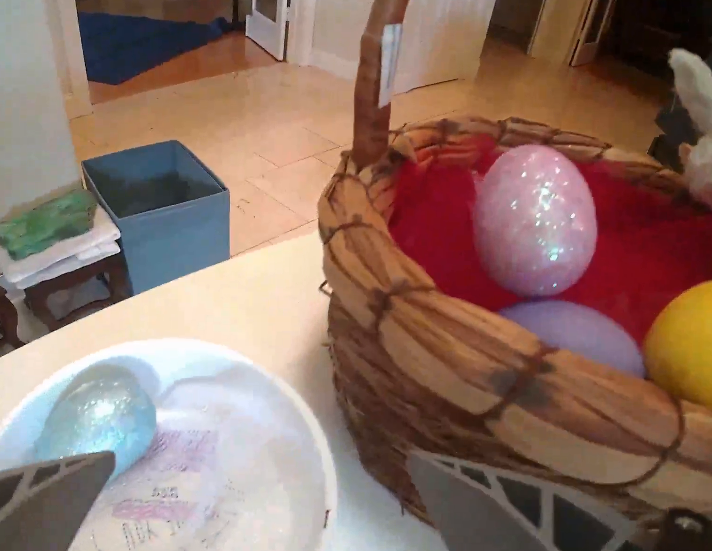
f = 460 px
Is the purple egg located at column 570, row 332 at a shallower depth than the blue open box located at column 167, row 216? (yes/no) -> yes
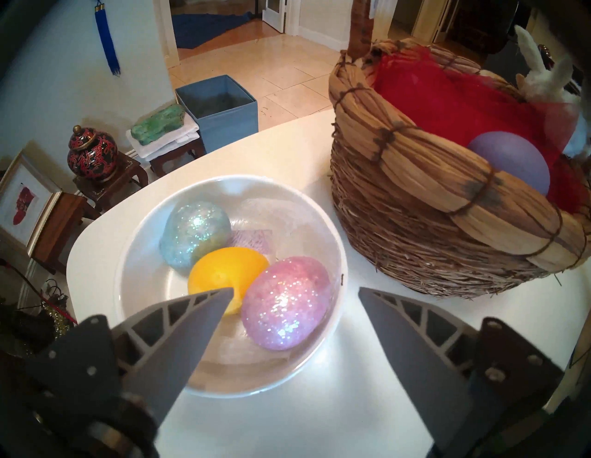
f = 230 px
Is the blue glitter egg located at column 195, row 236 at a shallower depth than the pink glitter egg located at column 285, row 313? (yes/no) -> no
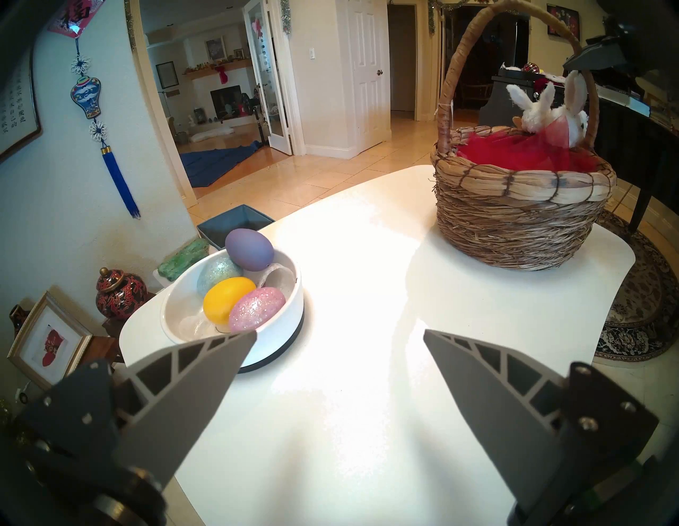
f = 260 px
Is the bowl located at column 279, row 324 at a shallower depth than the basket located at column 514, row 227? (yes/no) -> yes
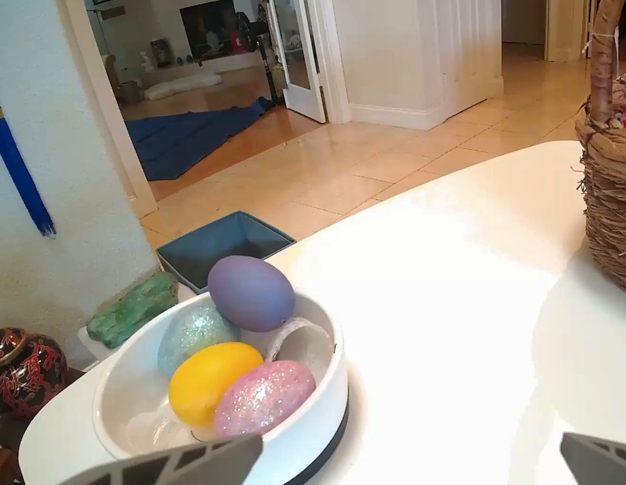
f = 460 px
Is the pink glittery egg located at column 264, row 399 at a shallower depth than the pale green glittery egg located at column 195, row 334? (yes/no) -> yes
